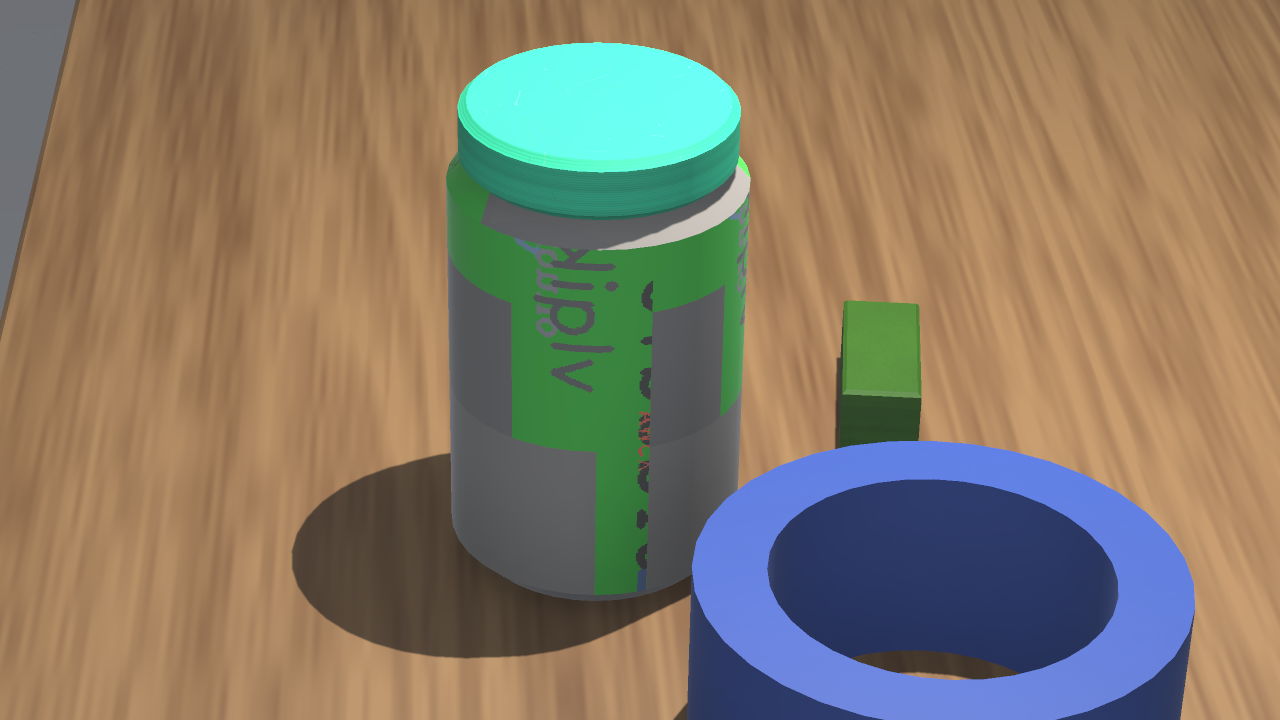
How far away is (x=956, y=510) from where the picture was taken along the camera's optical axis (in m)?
0.706

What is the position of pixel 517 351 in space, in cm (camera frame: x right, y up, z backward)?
(-2.8, 0.2, -70.5)

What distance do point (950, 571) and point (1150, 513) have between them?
0.086 meters

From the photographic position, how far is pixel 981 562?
2.333ft

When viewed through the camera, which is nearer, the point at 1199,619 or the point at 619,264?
the point at 619,264

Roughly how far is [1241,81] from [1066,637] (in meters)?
0.345

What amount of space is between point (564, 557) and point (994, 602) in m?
0.101

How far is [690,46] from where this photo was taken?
1012 mm

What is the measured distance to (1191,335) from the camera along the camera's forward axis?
0.856 meters

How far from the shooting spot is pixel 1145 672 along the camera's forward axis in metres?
0.640

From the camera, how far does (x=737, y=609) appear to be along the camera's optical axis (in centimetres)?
65.7

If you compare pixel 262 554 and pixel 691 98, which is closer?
pixel 691 98

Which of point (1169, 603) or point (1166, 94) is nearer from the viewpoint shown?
point (1169, 603)

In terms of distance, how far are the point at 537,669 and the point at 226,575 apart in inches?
3.33

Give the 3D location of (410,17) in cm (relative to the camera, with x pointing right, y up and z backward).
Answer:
(-7.6, 11.4, -102.8)

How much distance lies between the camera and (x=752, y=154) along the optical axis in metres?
0.946

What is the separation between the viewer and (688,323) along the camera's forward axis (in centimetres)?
70.3

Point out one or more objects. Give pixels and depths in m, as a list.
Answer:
- jar [595,316]: 0.694 m
